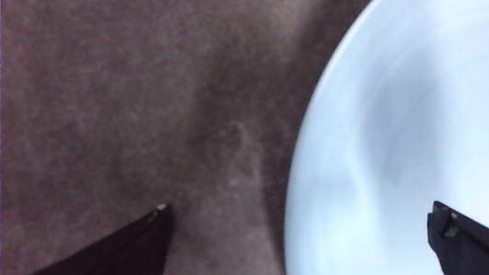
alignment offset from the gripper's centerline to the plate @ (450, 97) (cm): right by 5.7 / up by 2.9
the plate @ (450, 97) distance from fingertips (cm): 7.4
